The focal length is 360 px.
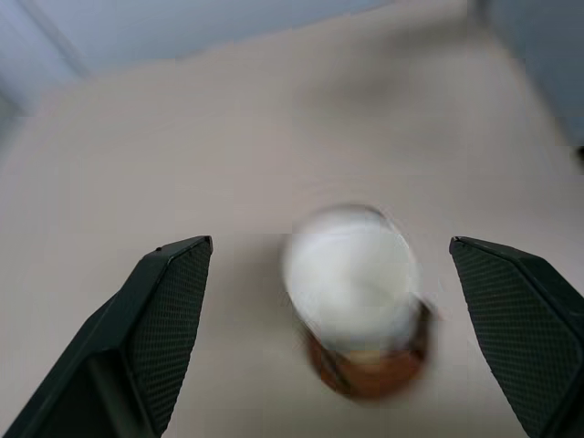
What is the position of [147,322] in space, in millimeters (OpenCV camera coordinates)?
(-25, 18, 63)

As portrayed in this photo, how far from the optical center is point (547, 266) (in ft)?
0.239

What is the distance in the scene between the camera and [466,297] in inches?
3.82

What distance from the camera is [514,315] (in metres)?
0.074

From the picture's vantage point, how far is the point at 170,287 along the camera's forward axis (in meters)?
0.073

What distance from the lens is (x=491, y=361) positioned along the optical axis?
0.276 feet

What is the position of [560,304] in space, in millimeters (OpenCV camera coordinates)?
(48, 15, 63)

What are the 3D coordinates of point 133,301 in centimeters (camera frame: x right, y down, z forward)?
(-2.8, 1.4, 6.4)

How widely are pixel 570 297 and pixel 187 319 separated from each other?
0.255ft

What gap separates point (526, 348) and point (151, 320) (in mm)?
72

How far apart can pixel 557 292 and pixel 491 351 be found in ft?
0.084

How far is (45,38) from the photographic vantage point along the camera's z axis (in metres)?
0.661

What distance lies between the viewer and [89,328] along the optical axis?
0.202 ft

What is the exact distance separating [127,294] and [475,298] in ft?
0.269

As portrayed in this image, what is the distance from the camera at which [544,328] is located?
65 mm

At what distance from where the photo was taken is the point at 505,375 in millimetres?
78
